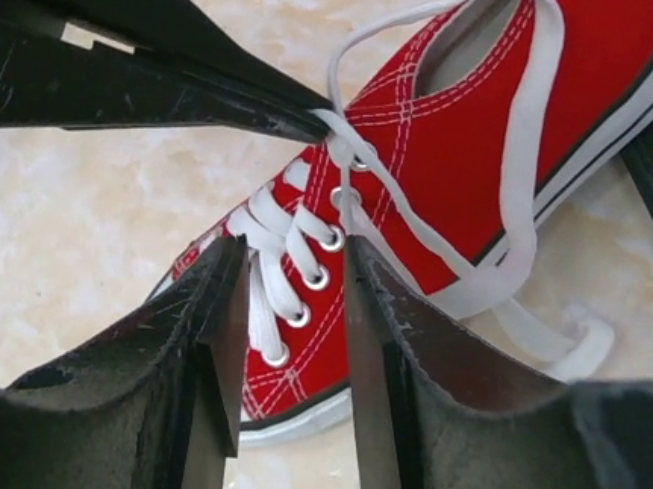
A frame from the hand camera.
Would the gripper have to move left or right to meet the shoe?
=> Right.
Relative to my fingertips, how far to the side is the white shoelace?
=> 0.7 cm to the left.
